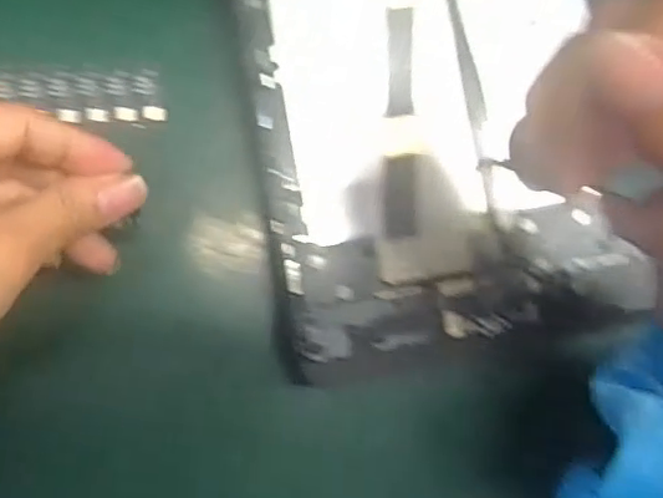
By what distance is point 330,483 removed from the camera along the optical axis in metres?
0.31

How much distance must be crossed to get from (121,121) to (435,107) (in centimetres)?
13.1

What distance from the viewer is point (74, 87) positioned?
0.29 m

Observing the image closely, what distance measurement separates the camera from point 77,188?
0.23m

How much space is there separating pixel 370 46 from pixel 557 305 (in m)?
0.13

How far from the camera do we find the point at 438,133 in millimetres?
298

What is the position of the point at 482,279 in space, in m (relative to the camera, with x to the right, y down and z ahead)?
(0.057, 0.011, 0.298)

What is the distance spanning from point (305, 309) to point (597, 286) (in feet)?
0.37

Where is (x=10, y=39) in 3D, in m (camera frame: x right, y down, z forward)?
(-0.186, -0.122, 0.384)

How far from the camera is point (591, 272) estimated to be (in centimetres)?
30.1

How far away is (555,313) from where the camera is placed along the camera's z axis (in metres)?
0.30

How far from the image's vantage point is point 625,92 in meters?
0.16

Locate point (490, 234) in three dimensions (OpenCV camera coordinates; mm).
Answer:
(61, -7, 299)

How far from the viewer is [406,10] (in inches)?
11.72

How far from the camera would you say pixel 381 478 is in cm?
31.0
